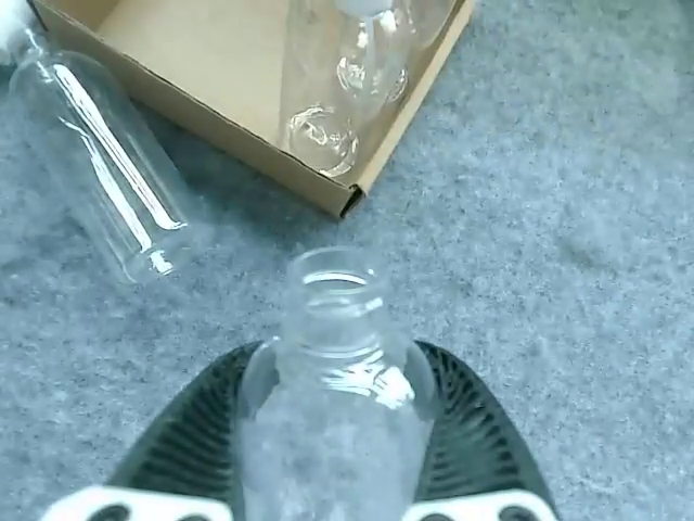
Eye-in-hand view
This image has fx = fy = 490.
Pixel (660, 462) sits 23.8 cm from the camera.
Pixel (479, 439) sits 9.1 cm from the camera.
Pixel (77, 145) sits 21.4 cm from the camera.
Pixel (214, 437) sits 9.0 cm from the camera.
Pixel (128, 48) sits 22.9 cm from the camera.
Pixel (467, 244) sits 24.2 cm from the camera.
